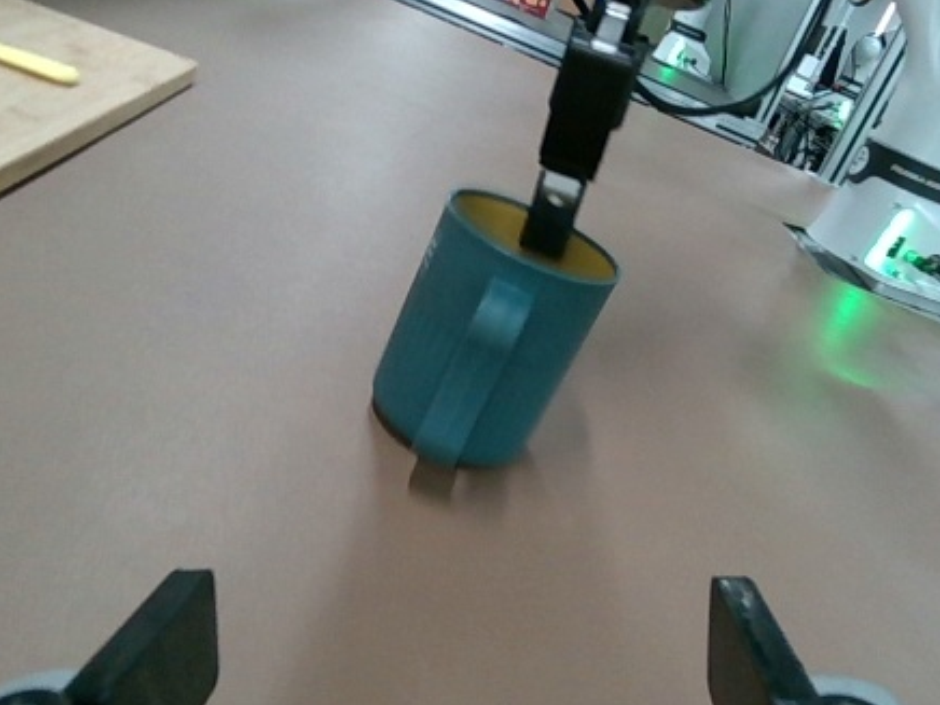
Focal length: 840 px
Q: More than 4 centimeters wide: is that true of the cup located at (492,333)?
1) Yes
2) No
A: 1) Yes
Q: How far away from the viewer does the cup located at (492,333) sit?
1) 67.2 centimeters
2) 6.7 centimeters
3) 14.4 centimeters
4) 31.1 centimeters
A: 4) 31.1 centimeters
